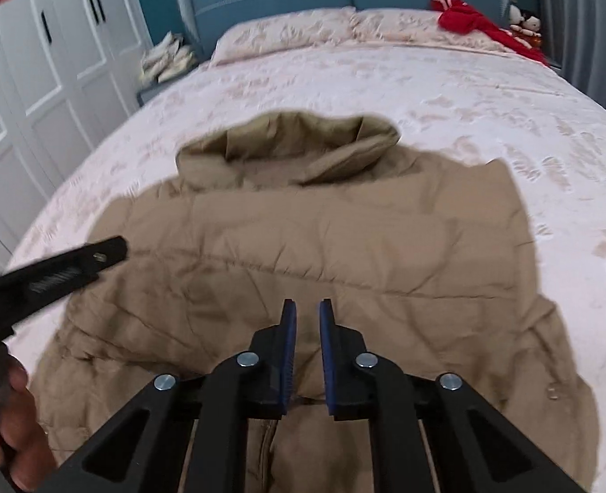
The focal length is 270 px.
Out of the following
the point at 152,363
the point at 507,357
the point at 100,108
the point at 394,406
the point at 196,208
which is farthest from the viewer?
the point at 100,108

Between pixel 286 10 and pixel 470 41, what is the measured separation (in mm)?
925

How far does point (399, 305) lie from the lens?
0.475 ft

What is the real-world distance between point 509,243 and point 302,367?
0.16 metres

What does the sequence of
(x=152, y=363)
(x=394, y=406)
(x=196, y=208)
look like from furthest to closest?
1. (x=196, y=208)
2. (x=152, y=363)
3. (x=394, y=406)

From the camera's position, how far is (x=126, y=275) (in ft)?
0.59

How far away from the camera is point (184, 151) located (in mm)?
316

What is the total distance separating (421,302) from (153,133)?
2.273 ft

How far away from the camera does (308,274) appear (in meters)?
0.16

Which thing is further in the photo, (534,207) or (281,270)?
(534,207)

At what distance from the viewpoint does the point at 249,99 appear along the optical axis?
0.57 metres

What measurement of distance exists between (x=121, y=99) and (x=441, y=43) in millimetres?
1798

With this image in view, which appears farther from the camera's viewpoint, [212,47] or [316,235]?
[212,47]

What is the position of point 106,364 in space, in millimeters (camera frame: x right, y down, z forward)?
(-159, 97, 165)

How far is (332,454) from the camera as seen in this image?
111mm

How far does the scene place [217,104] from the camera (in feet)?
1.97

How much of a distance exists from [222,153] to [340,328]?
0.987ft

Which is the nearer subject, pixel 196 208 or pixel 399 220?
pixel 399 220

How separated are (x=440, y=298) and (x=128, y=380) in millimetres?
217

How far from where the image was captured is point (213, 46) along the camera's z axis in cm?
121.4

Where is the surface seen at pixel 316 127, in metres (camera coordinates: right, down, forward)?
(0.016, -0.135, 0.292)

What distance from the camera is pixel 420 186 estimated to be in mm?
209

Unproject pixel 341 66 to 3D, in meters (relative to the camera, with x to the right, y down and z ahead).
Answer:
(0.108, -0.513, 0.656)
